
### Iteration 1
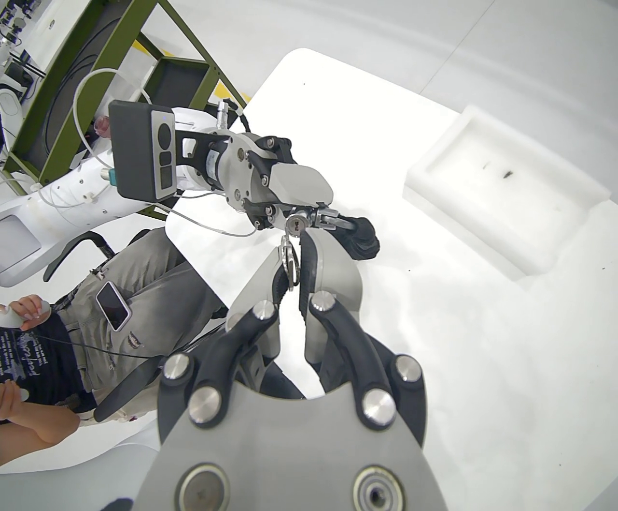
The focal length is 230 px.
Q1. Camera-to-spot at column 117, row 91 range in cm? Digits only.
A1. 168.0

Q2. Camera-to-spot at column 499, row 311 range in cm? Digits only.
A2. 35.4

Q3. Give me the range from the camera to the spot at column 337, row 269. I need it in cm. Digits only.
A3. 9.0


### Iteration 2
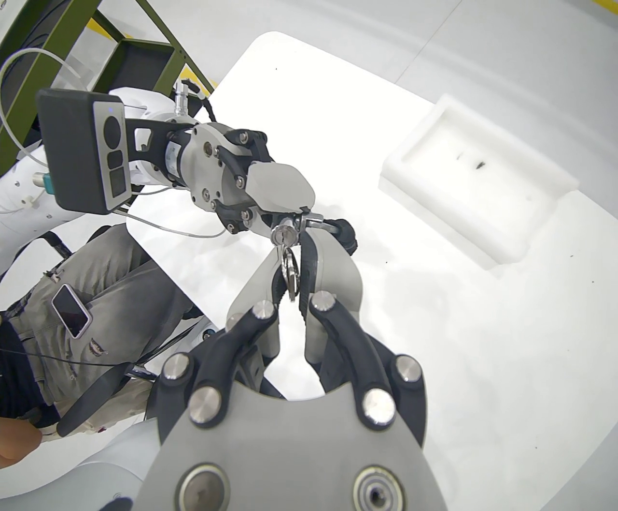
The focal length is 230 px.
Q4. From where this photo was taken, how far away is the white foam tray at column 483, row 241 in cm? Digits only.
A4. 34.8

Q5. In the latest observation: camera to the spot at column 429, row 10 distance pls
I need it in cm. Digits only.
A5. 106.7


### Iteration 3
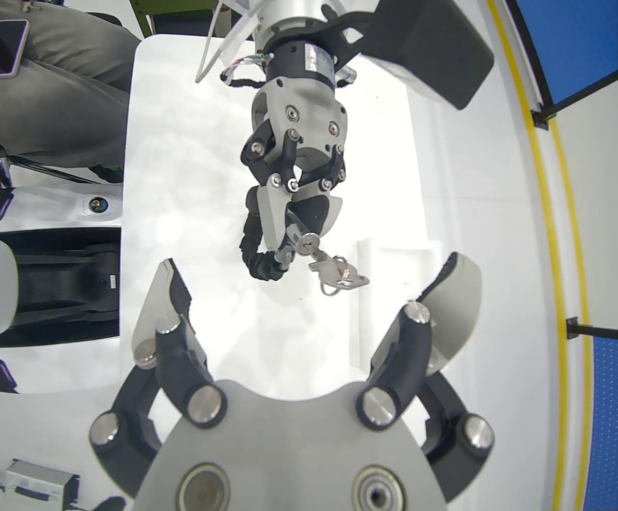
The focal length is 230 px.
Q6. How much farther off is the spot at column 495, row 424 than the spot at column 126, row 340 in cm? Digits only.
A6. 80.5

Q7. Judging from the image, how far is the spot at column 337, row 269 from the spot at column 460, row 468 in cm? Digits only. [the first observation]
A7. 49.6

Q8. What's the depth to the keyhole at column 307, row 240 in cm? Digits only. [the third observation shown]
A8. 16.5

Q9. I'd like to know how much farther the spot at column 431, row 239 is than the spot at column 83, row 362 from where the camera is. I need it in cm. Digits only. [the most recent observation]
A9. 63.8

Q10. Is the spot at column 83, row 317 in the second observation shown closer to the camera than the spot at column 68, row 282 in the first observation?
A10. yep

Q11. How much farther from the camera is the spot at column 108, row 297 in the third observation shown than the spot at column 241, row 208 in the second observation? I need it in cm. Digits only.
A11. 48.7

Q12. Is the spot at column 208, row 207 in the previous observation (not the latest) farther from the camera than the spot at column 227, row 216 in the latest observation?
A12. nope

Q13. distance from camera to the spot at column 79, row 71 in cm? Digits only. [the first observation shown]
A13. 68.4

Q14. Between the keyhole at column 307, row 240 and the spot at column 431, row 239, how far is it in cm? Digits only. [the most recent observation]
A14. 128.3

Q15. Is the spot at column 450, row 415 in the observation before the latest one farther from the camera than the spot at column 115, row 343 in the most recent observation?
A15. nope

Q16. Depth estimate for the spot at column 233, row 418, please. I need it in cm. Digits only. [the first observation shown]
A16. 5.6

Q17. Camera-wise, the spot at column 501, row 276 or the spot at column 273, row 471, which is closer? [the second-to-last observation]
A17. spot at column 273, row 471

